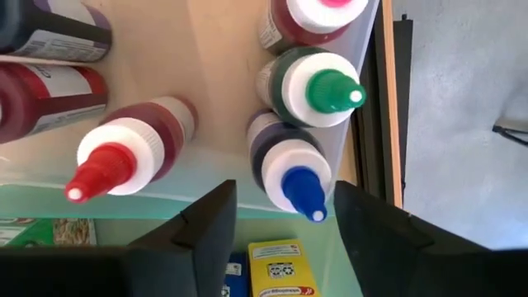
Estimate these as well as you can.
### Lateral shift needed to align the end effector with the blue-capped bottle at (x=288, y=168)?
0.1 cm to the left.

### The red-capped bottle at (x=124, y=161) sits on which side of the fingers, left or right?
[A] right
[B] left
[B] left

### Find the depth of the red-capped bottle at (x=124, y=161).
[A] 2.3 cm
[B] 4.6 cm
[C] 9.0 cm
[C] 9.0 cm

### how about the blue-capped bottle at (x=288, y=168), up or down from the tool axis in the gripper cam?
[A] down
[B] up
[B] up

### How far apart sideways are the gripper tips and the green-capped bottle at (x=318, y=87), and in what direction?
0.8 cm to the right.

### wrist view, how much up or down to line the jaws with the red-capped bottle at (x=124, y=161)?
1.9 cm up.

